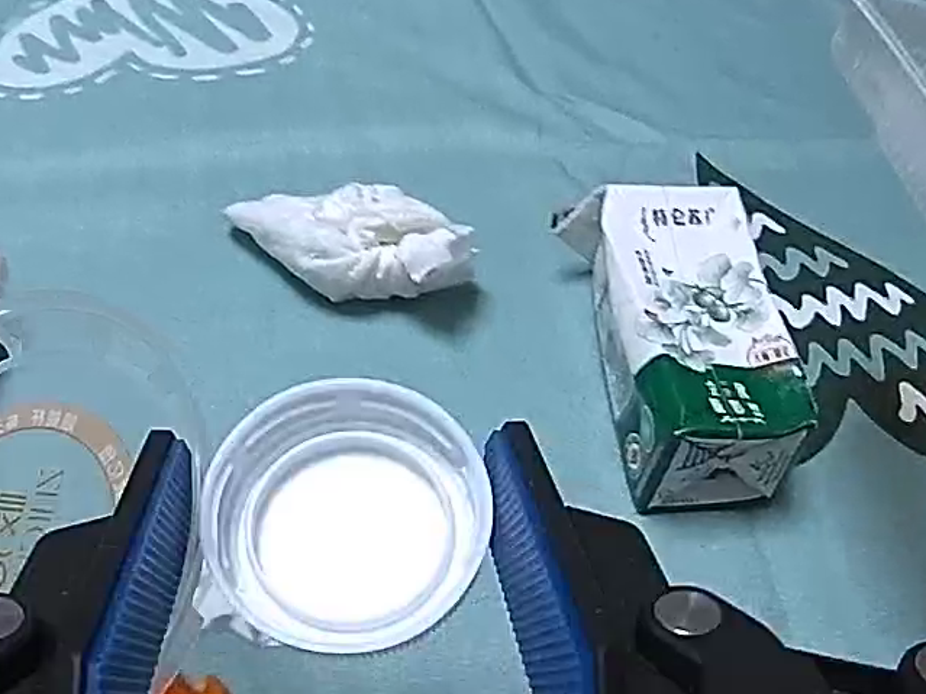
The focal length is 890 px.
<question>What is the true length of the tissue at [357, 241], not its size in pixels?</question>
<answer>7.0 cm</answer>
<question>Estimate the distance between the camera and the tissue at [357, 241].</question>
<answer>28.6 cm</answer>
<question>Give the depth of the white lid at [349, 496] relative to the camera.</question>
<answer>12.7 cm</answer>
